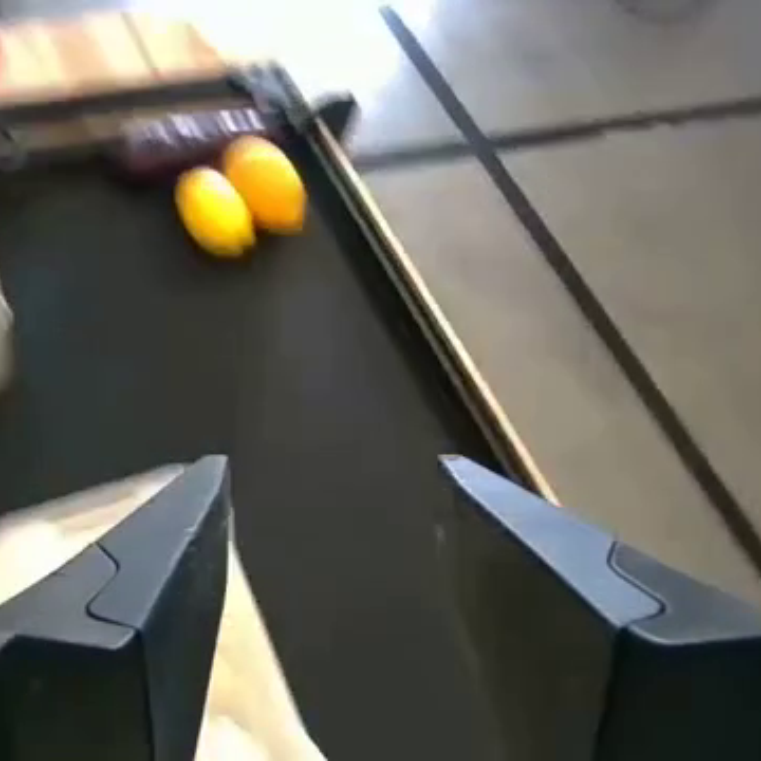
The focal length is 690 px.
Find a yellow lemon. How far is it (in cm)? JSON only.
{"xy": [212, 210], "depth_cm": 54.9}
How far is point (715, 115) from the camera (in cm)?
237.2
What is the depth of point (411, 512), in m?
0.51
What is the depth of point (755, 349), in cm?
186.8
